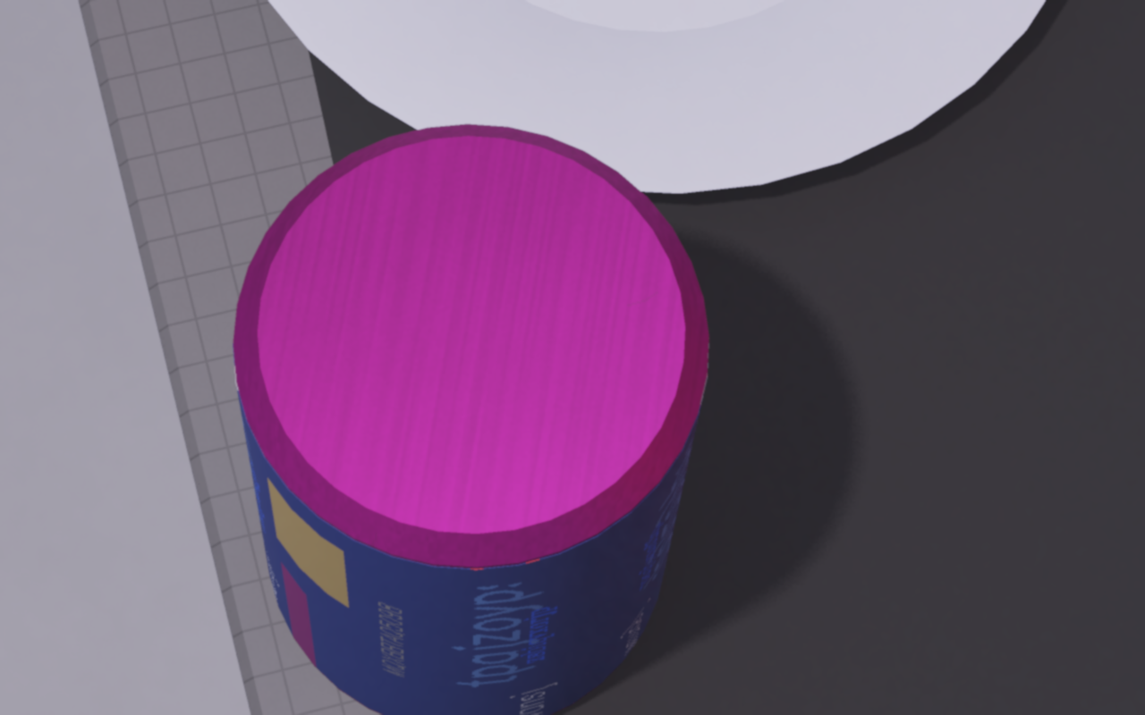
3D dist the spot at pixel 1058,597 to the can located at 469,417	15.6 cm
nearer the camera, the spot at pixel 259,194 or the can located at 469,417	the can located at 469,417
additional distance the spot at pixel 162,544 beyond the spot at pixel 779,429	68.2 cm
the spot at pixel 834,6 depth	62.5 cm
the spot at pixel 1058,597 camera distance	59.1 cm
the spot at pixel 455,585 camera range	48.7 cm
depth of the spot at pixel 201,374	60.0 cm
